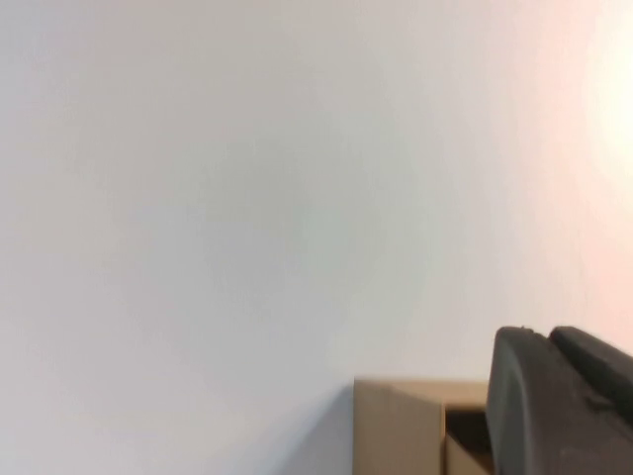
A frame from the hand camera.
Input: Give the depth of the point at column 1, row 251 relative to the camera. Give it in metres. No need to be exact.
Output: The depth is 0.33 m.
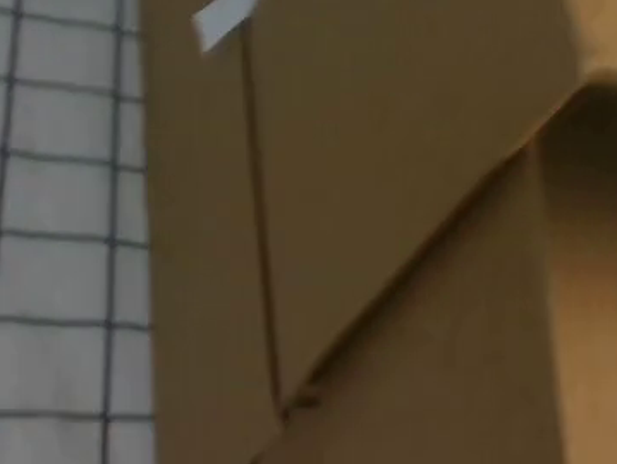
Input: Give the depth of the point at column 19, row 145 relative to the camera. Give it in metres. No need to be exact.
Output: The depth is 0.49 m.
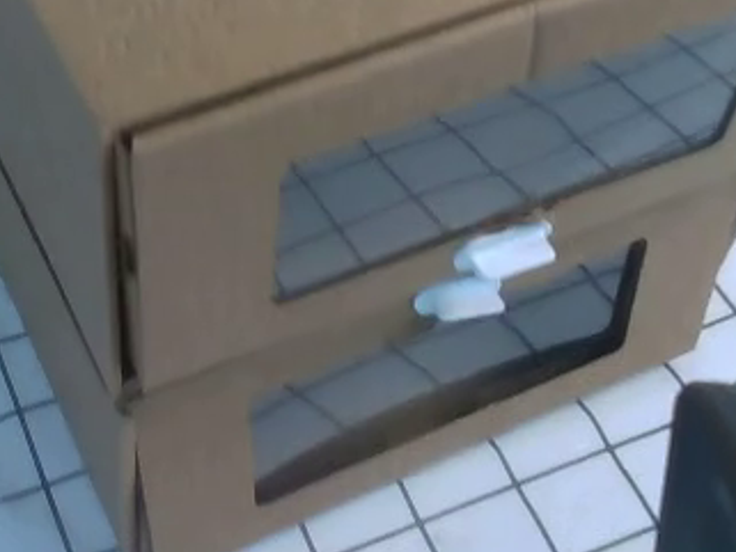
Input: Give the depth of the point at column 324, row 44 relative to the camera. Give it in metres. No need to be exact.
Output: The depth is 0.38 m.
